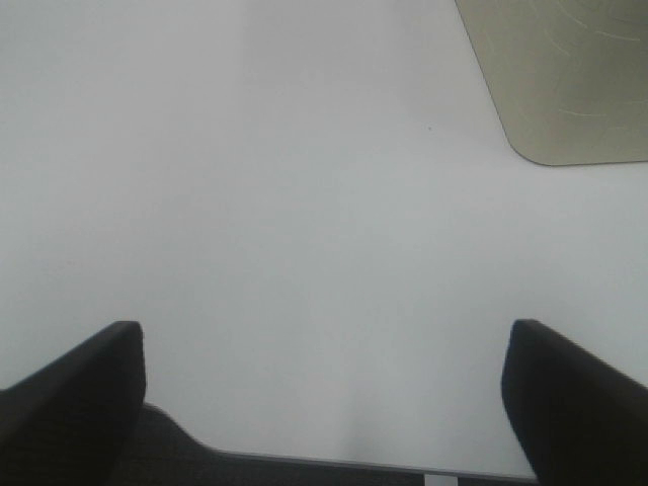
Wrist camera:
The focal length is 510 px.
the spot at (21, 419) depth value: 3.0 in
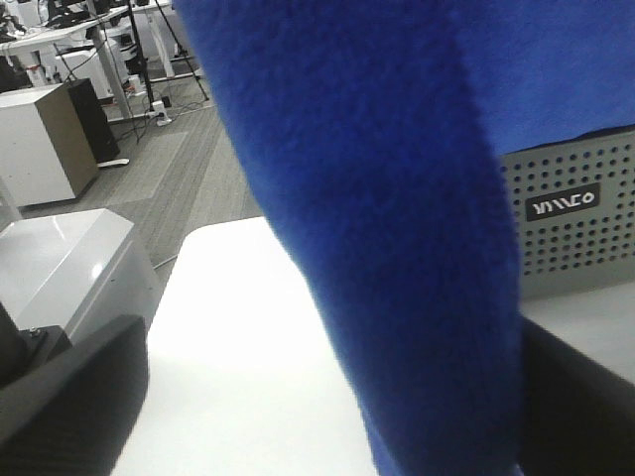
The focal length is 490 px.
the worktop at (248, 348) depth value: 18.0 in
